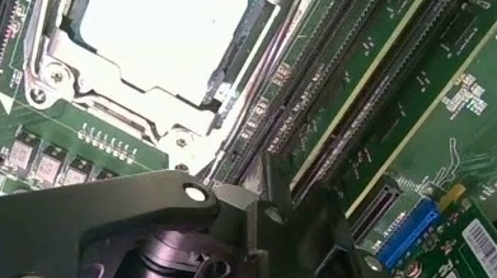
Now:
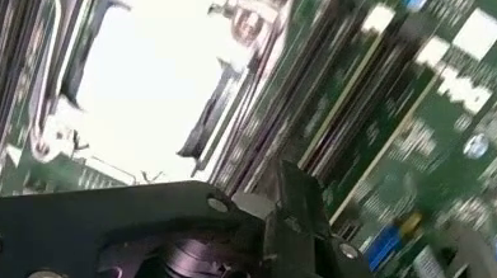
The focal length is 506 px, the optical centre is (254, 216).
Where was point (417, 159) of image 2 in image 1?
[466, 119]
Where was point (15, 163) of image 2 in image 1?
[7, 110]
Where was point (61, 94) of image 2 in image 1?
[61, 30]
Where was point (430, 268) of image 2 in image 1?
[483, 240]
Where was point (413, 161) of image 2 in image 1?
[462, 122]
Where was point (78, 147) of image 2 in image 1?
[79, 94]
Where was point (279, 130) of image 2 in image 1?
[311, 80]
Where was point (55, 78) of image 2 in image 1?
[55, 9]
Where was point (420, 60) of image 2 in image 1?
out of view
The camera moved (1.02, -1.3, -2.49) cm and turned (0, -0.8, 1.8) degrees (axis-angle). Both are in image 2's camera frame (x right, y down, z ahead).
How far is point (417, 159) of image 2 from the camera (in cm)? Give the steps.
Match in image 1: (466, 119)
Lens distortion: small
With the camera's turn undone = (466, 119) rotated by (0, 0.8, -1.8) degrees = (471, 112)
Shift in x = 471 - 417 = 54 px
Pixels from centre = 471 - 254 = 217 px
Depth = (focal length · move right - pixels from centre · move ahead) / shift = (506 · 1.02 - 217 · (-2.49)) / 54 = (516.12 - (-540.33)) / 54 = 1056.45 / 54 = 19.6 cm
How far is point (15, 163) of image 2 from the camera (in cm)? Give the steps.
Match in image 1: (7, 110)
Lens distortion: small
With the camera's turn undone = (7, 110) rotated by (0, 0.8, -1.8) degrees = (13, 118)
Shift in y = 118 - 163 = -45 px
Pixels from centre = 118 - 216 = -98 px
Depth = (focal length · move down - pixels from centre · move ahead) / shift = (506 · (-1.3) - (-98) · (-2.49)) / (-45) = (-657.8 - 244.02) / (-45) = -901.82 / (-45) = 20.0 cm
